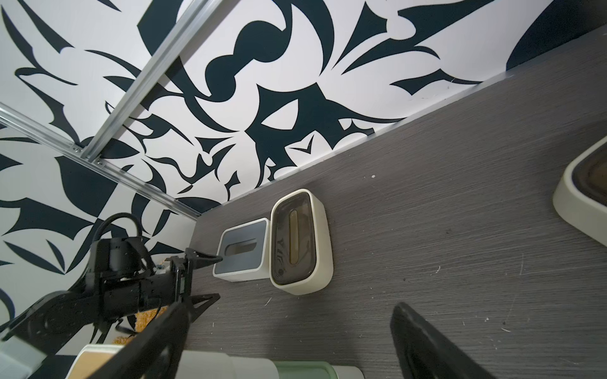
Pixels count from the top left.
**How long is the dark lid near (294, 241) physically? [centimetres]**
Approximately 18.1 cm

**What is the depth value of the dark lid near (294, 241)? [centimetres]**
Approximately 44.1 cm

